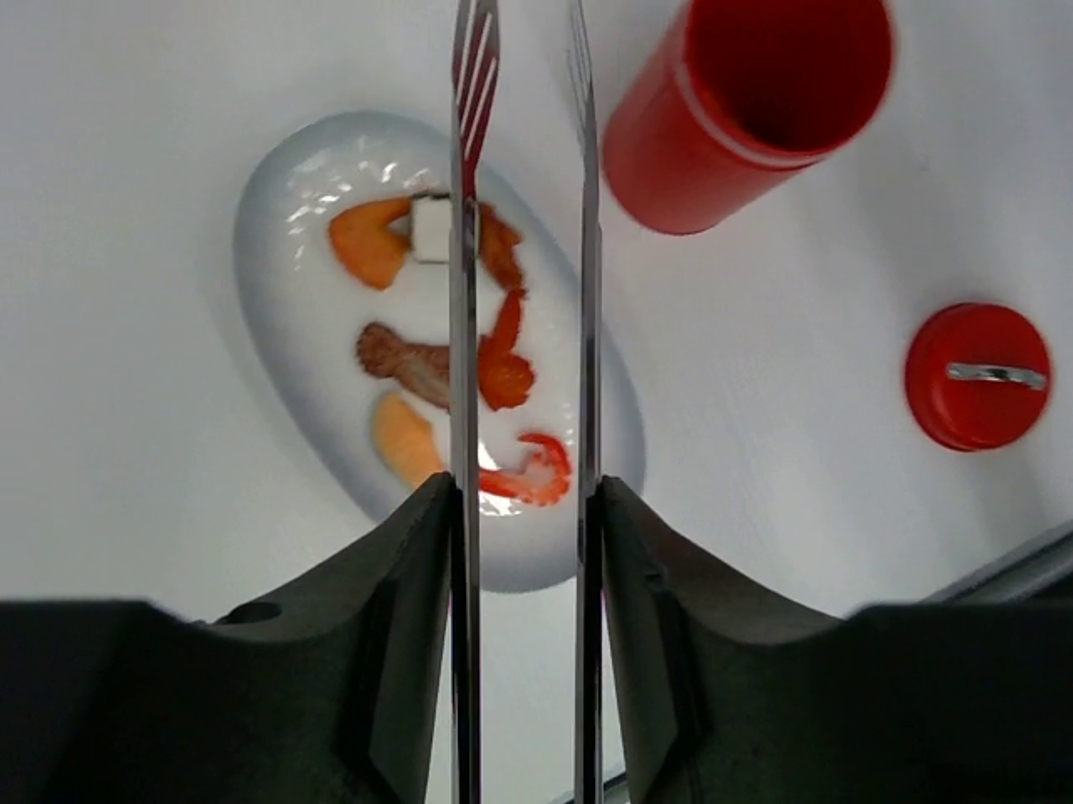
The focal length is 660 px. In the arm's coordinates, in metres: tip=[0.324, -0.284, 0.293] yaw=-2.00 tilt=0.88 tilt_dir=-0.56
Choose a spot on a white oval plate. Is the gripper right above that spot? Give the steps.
White oval plate: pixel (307, 310)
Where the gripper would land: (469, 438)
Gap right in the picture ≈ -0.101 m
Gap up in the picture ≈ 0.079 m
Picture right, in the arm's axes = (cos(yaw), sin(yaw)) = (cos(-2.00), sin(-2.00)) = (-0.416, -0.909)
Picture up, in the arm's axes = (-sin(yaw), cos(yaw)) = (0.909, -0.416)
Move = gap right * picture right + gap up * picture up = -0.101 * (-0.416, -0.909) + 0.079 * (0.909, -0.416) = (0.114, 0.059) m
Target = tip + move = (0.324, -0.284) + (0.114, 0.059) = (0.438, -0.225) m
Distance to move = sqrt(0.114^2 + 0.059^2) = 0.128 m
Lined up (within 0.02 m)? 0.128 >= 0.02, so no
